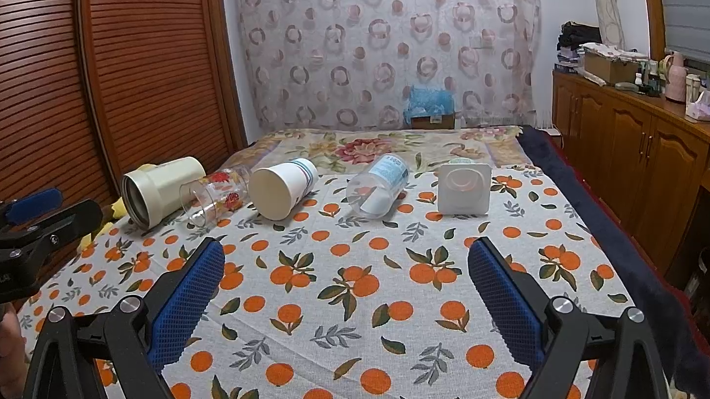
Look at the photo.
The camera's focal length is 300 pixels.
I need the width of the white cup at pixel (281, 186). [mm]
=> About 60 millimetres, judging by the image.
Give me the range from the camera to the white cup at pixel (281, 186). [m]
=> Close to 0.363 metres.
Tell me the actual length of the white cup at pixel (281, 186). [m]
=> My estimate is 0.093 metres.
